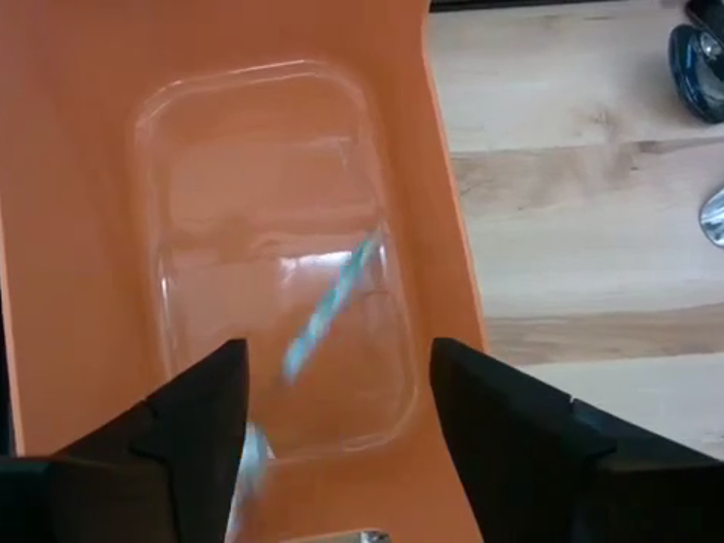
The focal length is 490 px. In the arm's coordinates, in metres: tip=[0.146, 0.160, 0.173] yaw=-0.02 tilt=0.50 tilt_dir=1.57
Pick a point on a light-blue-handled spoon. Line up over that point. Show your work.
Light-blue-handled spoon: pixel (331, 309)
Spot straight below the gripper: (318, 355)
Offset right in the image ≈ 0.007 m
Offset up in the image ≈ 0.026 m
Image right, in the arm's axes = (cos(yaw), sin(yaw)) = (cos(-0.02), sin(-0.02)) = (1.000, -0.020)
Image up, in the arm's axes = (-sin(yaw), cos(yaw)) = (0.020, 1.000)
Move = offset right × image right + offset up × image up = 0.007 × (1.000, -0.020) + 0.026 × (0.020, 1.000) = (0.008, 0.026) m
Target = tip + move = (0.146, 0.160) + (0.008, 0.026) = (0.154, 0.186) m
Length of the move = √(0.008² + 0.026²) = 0.027 m
Already lined up (within 0.02 m)? 0.027 ≥ 0.02, so no
